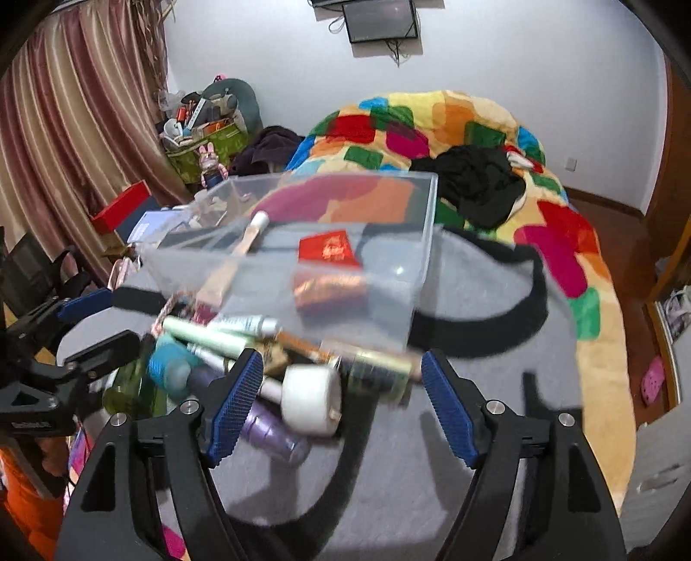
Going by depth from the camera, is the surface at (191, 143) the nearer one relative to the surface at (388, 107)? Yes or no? No.
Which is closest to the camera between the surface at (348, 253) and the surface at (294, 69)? It looks like the surface at (348, 253) is nearer.
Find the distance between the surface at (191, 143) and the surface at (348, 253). Roughly 1808 mm in a straight line.
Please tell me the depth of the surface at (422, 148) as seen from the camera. 702 mm.
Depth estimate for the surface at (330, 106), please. I'd say 1466 mm.
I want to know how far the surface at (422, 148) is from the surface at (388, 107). Around 191 mm, point to point.
